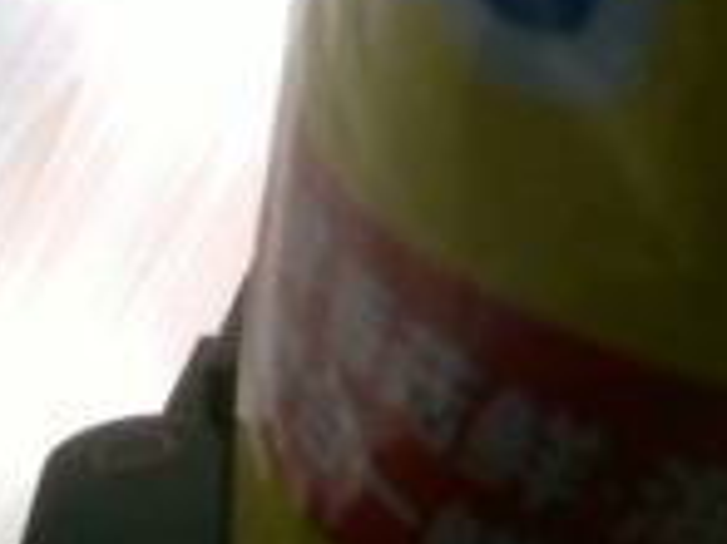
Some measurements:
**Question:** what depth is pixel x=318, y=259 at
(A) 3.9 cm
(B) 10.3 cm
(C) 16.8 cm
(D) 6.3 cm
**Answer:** D

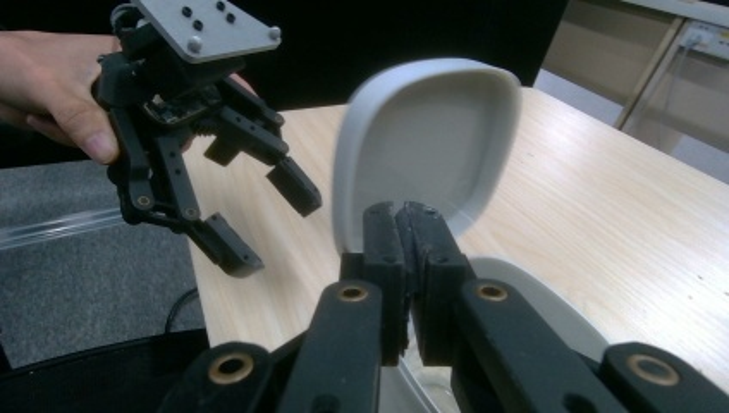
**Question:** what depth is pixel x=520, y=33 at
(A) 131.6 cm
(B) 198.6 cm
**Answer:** A

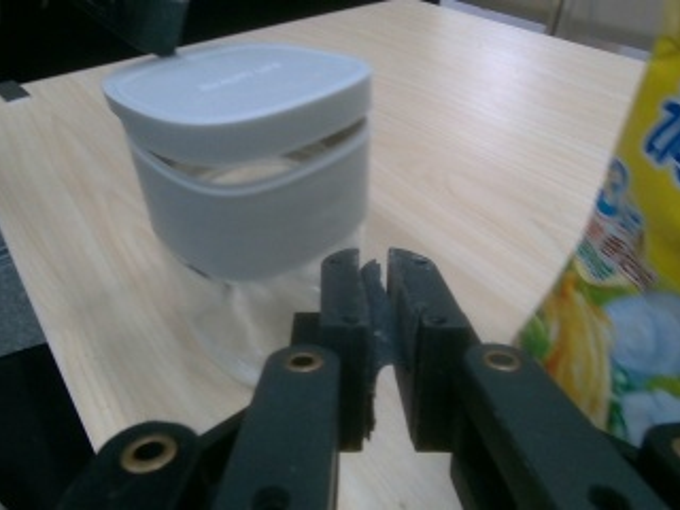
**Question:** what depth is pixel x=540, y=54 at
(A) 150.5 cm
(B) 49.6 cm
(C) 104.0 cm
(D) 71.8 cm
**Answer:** B

